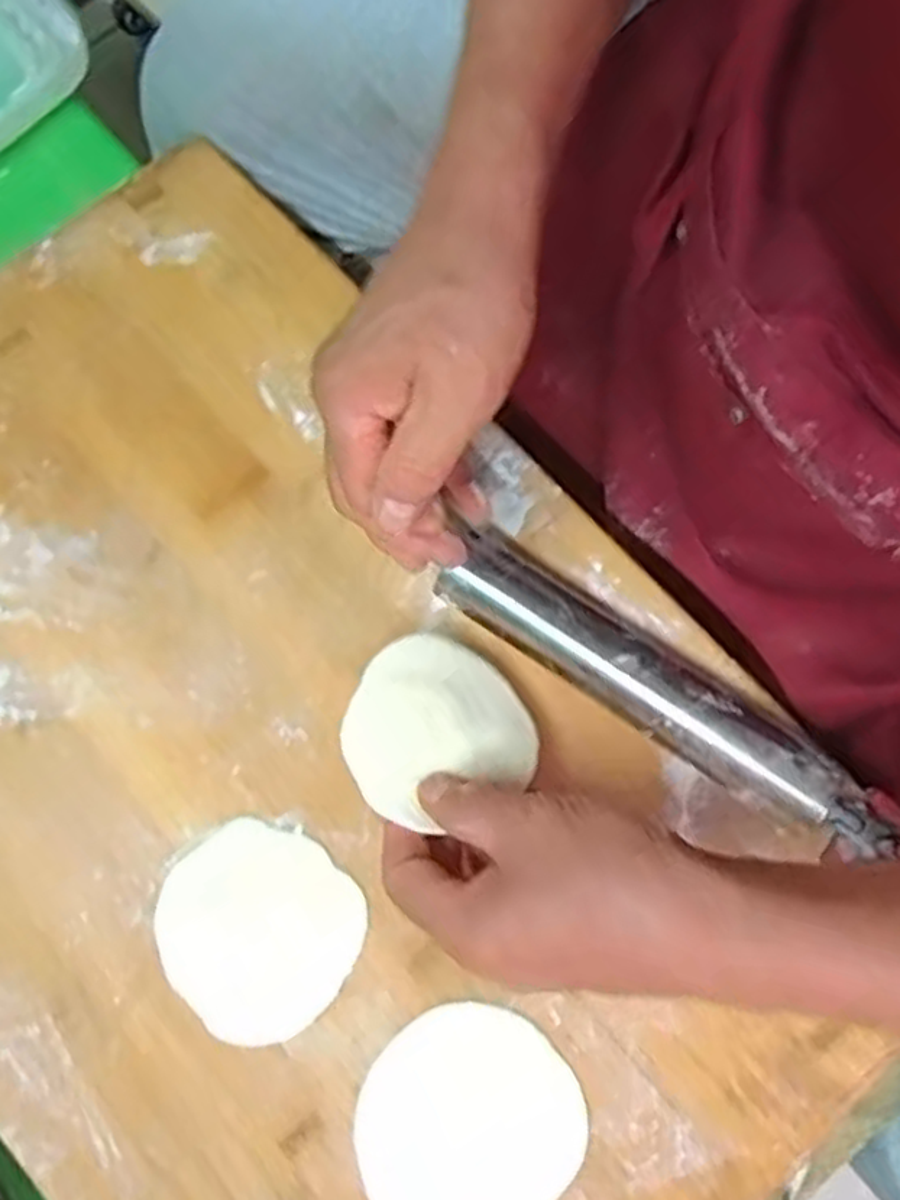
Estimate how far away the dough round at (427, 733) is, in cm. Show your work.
Endpoints: (424, 633), (510, 784)
Actual size: about 7.6 cm
Size in pixels = sqrt((510 - 424)^2 + (784 - 633)^2) = 174 px
Focal length: about 940 px
Distance = focal length * actual size / size in pixels = 940 * 7.6 / 174 = 41.1 cm
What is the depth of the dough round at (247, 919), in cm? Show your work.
Endpoints: (186, 852), (328, 1007)
Actual size: about 9.5 cm
Size in pixels = sqrt((328 - 186)^2 + (1007 - 852)^2) = 210 px
Distance = focal length * actual size / size in pixels = 940 * 9.5 / 210 = 42.5 cm
